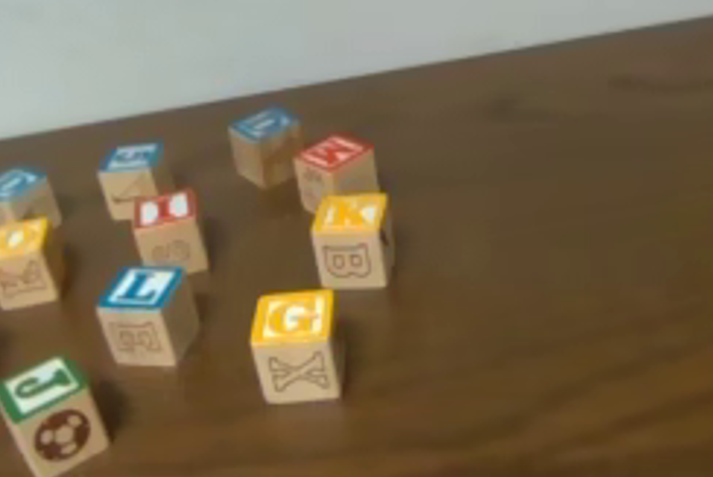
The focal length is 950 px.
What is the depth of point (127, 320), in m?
0.386
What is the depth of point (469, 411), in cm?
33.9
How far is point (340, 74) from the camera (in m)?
0.620
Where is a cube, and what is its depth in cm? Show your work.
Position in the image: (54, 419)
Opposite edges: (30, 370), (77, 464)
Span in the image = sqrt((77 - 30)**2 + (464 - 370)**2) = 105 px
Real span ~ 3.9 cm
Depth = focal length * real span / span in the image = 950 * 3.9 / 105 = 35.3 cm
